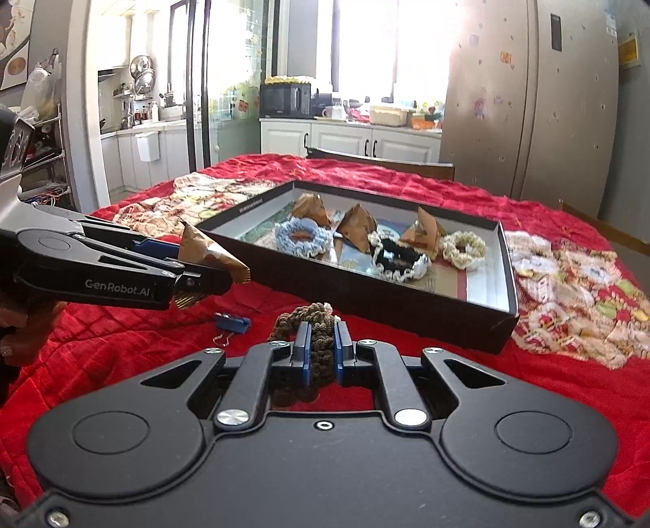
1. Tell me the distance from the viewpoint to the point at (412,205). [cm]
40.7 cm.
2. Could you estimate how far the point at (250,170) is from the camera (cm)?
68.2 cm.
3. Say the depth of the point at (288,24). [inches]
80.6 in.
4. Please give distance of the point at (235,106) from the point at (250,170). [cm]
172.8 cm.
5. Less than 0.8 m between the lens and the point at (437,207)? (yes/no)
Yes.
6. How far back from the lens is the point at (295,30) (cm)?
205.4 cm.
